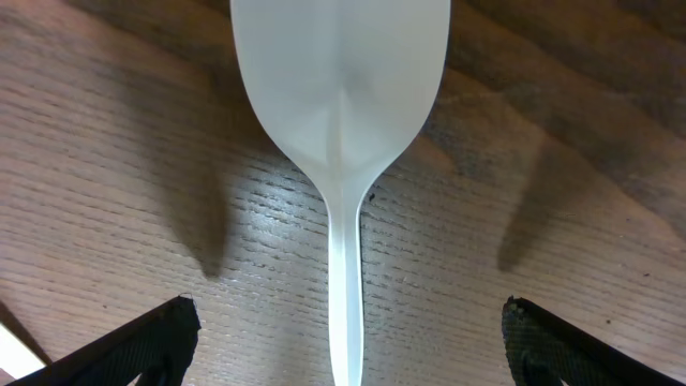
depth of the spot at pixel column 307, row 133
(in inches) 3 in
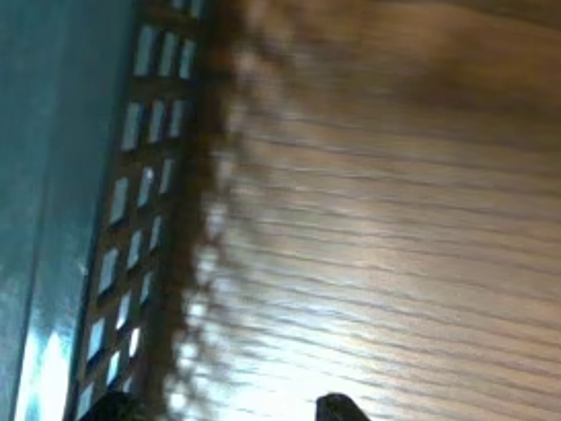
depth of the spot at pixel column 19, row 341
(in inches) 7 in
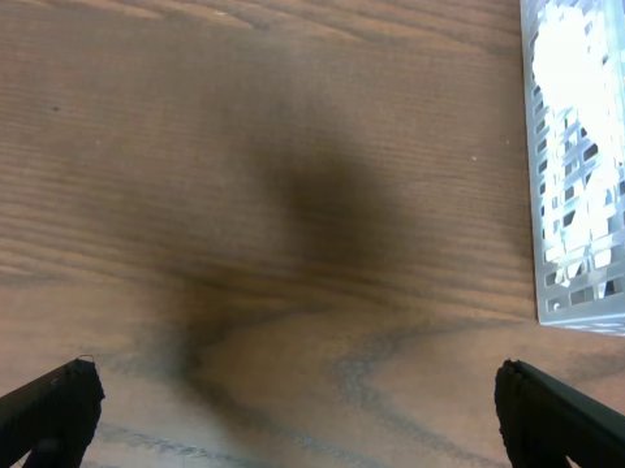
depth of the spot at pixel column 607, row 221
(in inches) 7 in
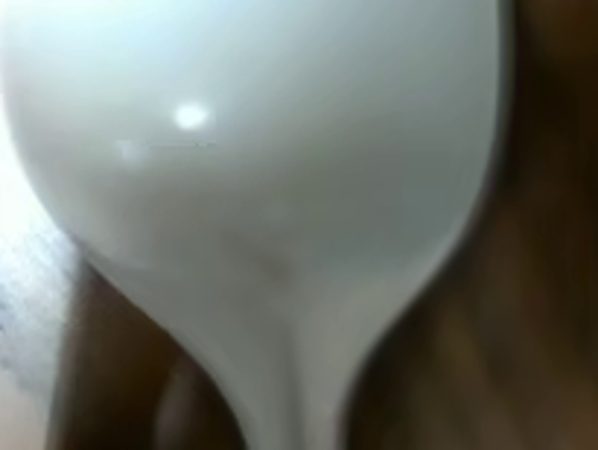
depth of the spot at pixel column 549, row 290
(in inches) 3 in
